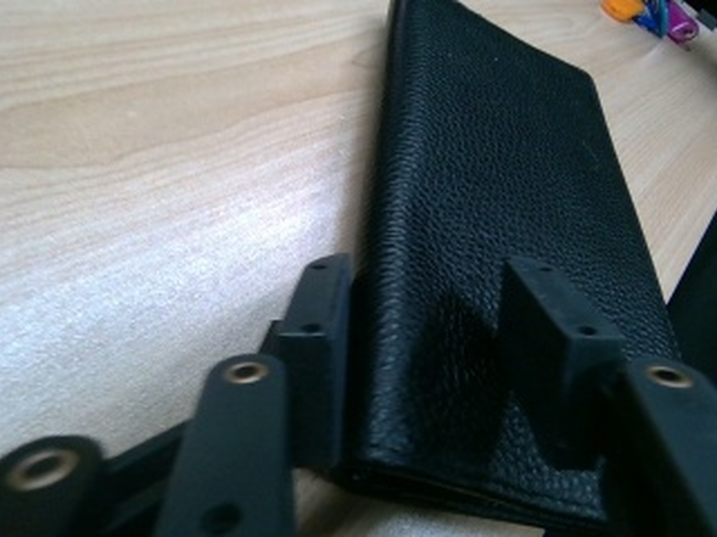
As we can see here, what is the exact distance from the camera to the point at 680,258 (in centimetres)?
19.4

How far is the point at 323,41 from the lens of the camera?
0.591 ft

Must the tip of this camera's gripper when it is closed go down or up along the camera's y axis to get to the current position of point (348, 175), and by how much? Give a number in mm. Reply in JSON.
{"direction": "up", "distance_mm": 35}

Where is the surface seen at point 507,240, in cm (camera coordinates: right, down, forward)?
(4.0, -0.8, 13.0)

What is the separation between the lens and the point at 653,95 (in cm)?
28.8

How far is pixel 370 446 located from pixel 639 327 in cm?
9.4

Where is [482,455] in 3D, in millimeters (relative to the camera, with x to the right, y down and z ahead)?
(22, 33, 85)

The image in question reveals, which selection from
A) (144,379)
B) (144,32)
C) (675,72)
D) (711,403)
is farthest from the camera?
(675,72)

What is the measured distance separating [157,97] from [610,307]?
0.137 meters

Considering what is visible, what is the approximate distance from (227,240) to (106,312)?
0.031 metres

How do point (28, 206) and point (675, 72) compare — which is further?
point (675, 72)

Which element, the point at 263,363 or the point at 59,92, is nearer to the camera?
the point at 263,363

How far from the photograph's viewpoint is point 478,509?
0.086 meters

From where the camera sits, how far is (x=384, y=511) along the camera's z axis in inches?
3.87

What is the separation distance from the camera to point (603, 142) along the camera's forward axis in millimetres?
196

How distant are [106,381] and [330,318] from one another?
0.046 metres

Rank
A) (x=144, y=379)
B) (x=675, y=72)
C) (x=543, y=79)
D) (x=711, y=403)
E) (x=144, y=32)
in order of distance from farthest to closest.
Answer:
(x=675, y=72) → (x=543, y=79) → (x=144, y=32) → (x=144, y=379) → (x=711, y=403)

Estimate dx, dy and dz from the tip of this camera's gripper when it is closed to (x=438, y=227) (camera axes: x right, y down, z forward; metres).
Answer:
(0.005, -0.018, 0.005)

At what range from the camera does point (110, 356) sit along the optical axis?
93mm

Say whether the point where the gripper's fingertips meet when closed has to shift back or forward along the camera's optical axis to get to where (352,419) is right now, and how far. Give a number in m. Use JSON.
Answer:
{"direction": "back", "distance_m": 0.030}

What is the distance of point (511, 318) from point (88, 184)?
96mm

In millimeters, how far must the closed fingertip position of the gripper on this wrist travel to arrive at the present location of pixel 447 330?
17

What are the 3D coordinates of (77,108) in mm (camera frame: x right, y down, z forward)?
(-69, -39, 121)

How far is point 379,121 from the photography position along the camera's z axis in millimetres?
158

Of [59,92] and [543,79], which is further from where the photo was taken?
[543,79]

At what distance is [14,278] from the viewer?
94 mm
